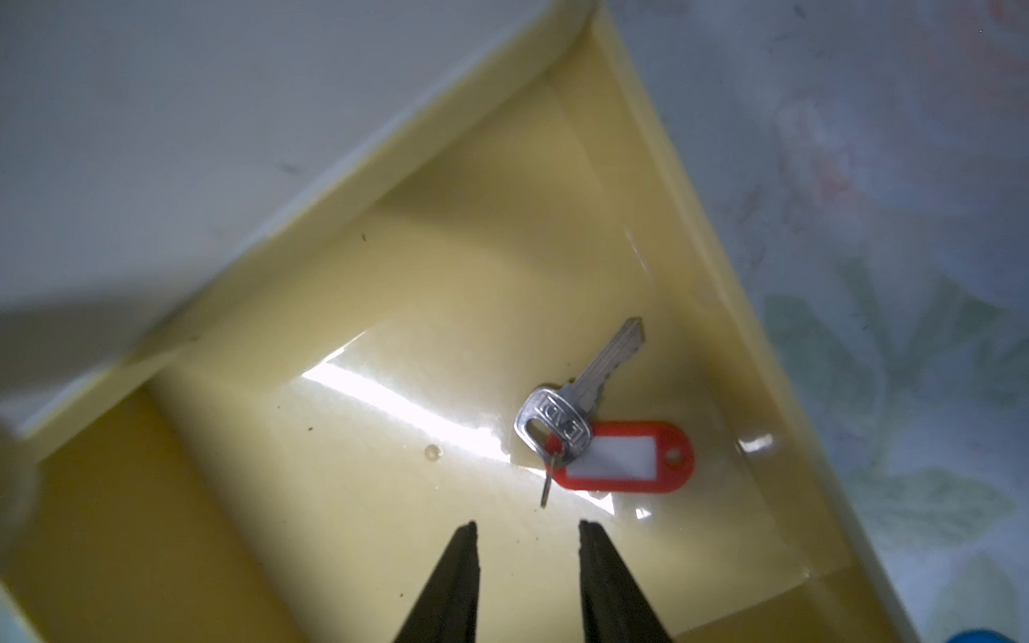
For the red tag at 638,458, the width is 2.2 cm.
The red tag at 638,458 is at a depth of 12.4 cm.
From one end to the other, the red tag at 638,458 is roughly 3.8 cm.
